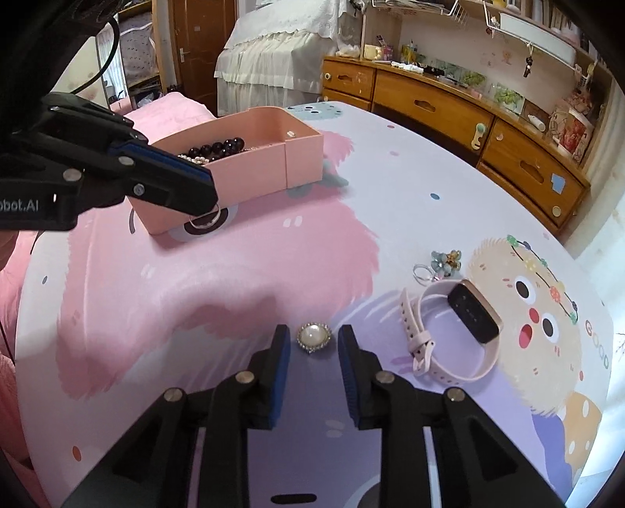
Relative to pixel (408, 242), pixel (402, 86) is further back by 450 millimeters.
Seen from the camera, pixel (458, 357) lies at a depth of 123 millimeters.
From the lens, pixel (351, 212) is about 195 millimeters away.
